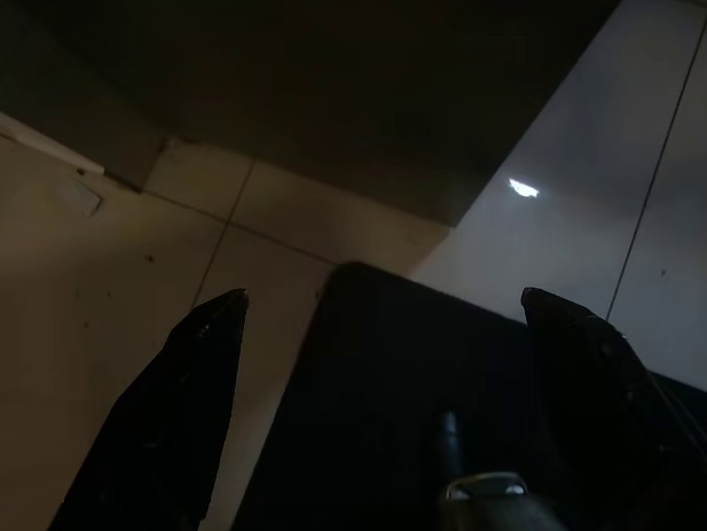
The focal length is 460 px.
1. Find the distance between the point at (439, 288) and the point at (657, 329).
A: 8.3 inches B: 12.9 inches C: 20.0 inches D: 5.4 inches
B
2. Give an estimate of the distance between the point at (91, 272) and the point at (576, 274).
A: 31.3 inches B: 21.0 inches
A
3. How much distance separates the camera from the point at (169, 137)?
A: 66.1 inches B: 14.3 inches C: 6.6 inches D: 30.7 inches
D
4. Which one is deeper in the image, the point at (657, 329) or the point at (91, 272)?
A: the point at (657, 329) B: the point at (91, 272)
B
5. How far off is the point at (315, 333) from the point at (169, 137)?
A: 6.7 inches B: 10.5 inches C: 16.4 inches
C
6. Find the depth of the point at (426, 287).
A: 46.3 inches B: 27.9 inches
B
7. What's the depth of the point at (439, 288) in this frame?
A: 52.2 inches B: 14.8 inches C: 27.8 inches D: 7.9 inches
C
